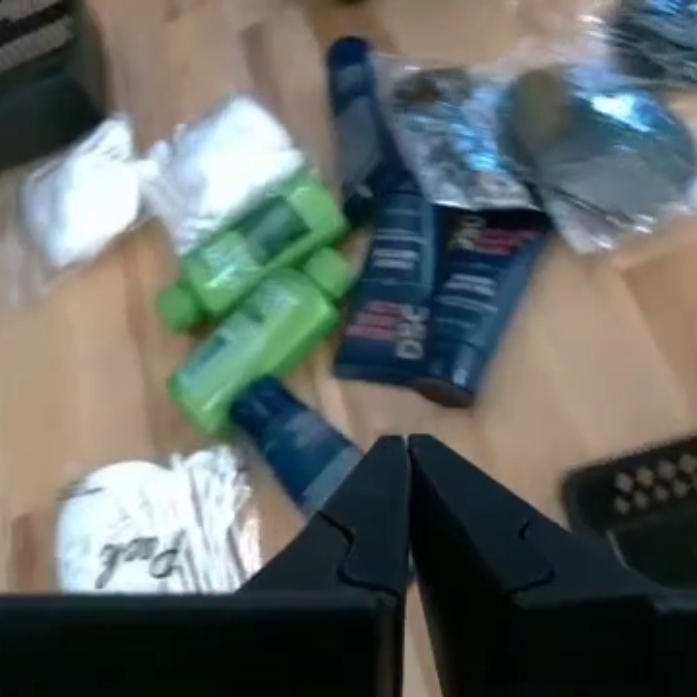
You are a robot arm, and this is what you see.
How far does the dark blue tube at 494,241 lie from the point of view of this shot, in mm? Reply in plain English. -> The dark blue tube at 494,241 sits 276 mm from the camera.
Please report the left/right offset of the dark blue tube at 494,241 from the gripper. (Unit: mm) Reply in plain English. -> The left/right displacement of the dark blue tube at 494,241 relative to the tool tip is 51 mm to the right.
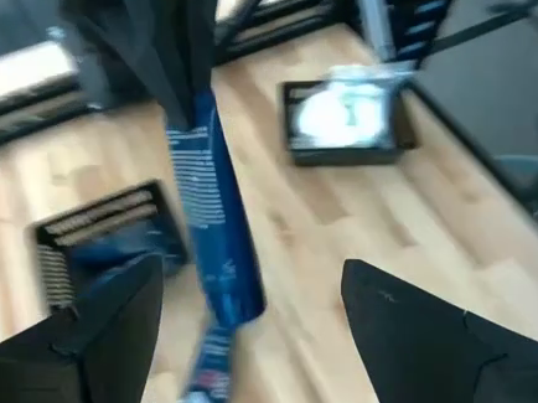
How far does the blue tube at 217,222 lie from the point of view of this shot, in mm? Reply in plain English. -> The blue tube at 217,222 sits 172 mm from the camera.
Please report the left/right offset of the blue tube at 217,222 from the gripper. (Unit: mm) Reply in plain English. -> The left/right displacement of the blue tube at 217,222 relative to the tool tip is 11 mm to the left.
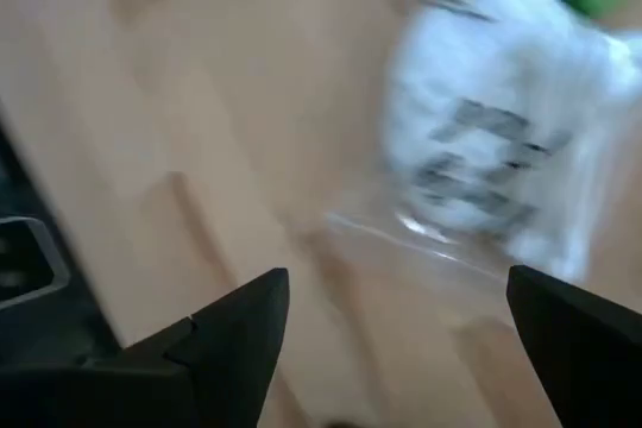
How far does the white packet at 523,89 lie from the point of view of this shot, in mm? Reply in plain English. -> The white packet sits 119 mm from the camera.
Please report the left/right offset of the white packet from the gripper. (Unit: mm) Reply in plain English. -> The left/right displacement of the white packet relative to the tool tip is 38 mm to the right.
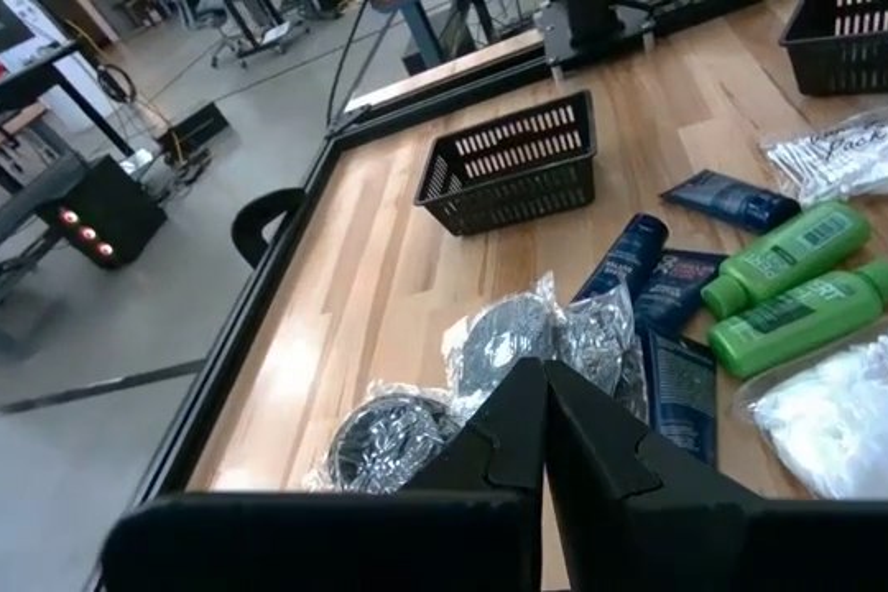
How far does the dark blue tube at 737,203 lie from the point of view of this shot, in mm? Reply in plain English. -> The dark blue tube at 737,203 sits 352 mm from the camera.
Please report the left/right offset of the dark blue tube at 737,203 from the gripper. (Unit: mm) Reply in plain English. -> The left/right displacement of the dark blue tube at 737,203 relative to the tool tip is 150 mm to the right.
